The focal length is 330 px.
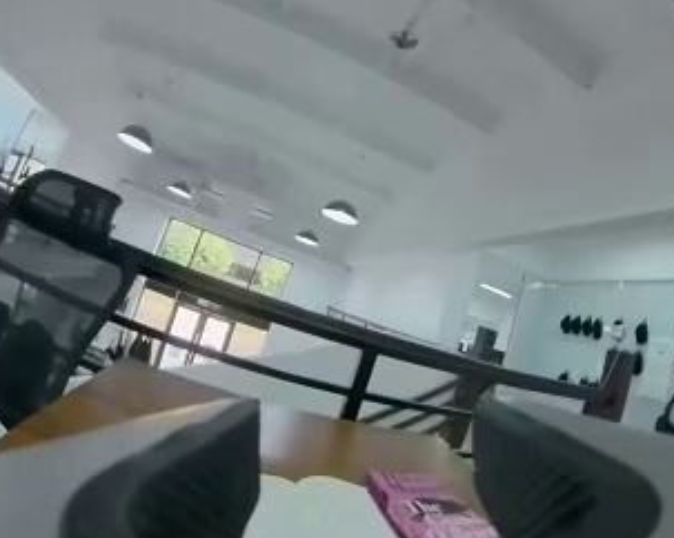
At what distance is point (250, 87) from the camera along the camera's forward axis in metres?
3.995

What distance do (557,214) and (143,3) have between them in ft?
16.626

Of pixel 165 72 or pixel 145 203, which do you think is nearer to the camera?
pixel 165 72

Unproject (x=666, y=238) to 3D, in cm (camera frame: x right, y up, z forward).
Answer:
(356.0, 26.1, 268.0)

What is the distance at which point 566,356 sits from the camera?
3.825 m

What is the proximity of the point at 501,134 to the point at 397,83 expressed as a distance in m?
1.400

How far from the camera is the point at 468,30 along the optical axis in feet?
7.977

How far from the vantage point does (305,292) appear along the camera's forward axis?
628.7cm

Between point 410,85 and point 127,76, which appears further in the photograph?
point 127,76

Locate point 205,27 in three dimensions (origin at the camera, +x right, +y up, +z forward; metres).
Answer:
(-1.640, 2.869, 3.360)

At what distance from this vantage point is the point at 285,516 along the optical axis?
435mm

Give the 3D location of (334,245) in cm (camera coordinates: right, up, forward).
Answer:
(-4.7, 44.8, 643.7)

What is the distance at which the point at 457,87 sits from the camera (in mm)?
3235

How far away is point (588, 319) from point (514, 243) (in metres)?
1.867

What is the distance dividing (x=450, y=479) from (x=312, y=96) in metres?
4.491

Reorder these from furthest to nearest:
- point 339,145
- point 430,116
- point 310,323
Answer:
point 339,145, point 430,116, point 310,323

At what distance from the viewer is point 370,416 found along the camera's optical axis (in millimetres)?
2634

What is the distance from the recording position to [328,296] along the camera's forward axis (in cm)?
635.9

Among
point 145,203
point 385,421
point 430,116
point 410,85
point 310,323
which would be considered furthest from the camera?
point 145,203

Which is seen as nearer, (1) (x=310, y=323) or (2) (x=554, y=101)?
(1) (x=310, y=323)

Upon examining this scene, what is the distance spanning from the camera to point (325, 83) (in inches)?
151.62

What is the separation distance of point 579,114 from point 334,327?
2.985m

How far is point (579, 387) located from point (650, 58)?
2.676 metres
